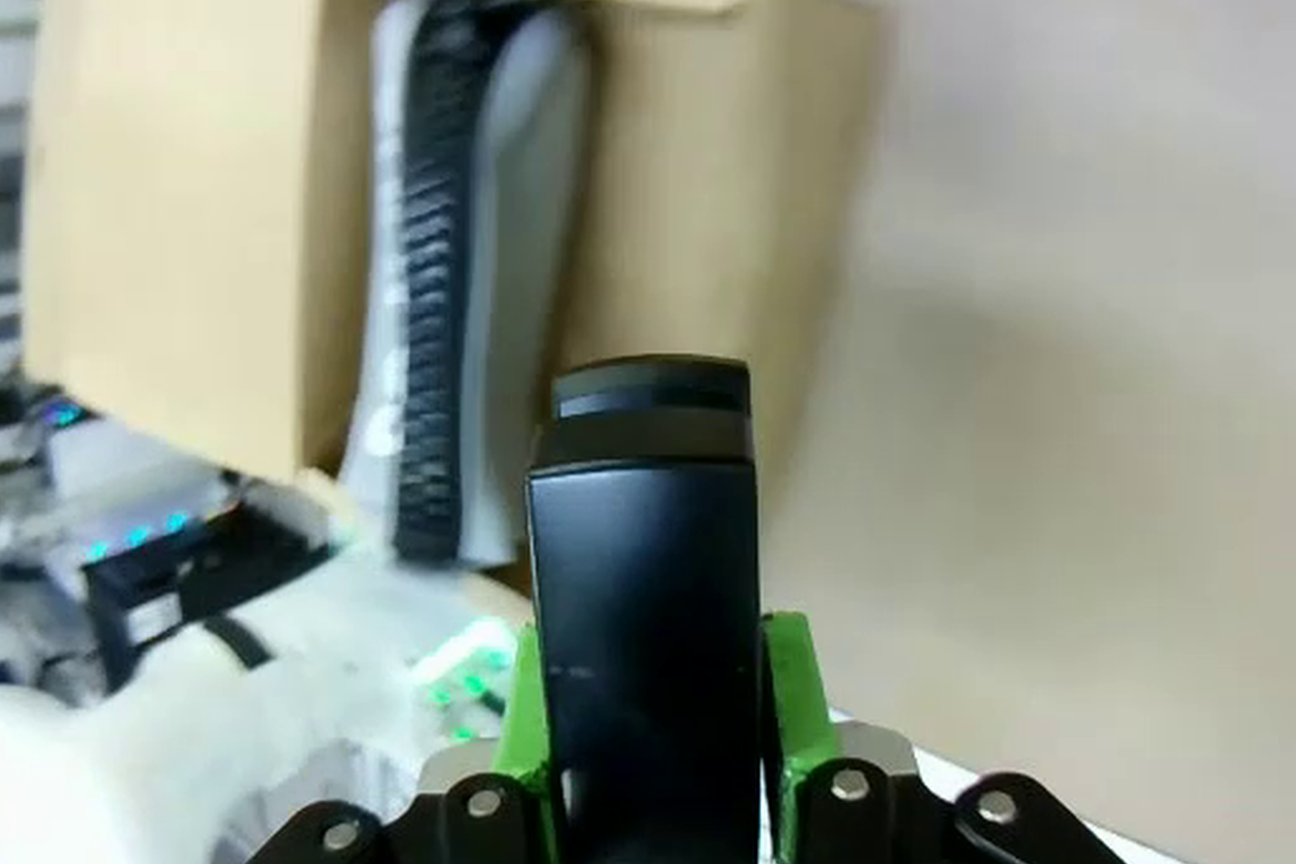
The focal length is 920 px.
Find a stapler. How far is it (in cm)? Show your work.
Position in the image: (642, 665)
Edge pixels: (544, 684), (759, 677)
Apparent size = √((759 - 544)² + (684 - 677)²) = 215 px
True size ≈ 2.7 cm
Distance from the camera = focal length · true size / apparent size = 920 · 2.7 / 215 = 11.6 cm
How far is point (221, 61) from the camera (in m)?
0.337
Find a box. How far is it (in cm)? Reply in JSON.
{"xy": [185, 208], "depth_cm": 36.7}
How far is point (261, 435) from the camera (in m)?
0.391
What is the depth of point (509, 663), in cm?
66.1
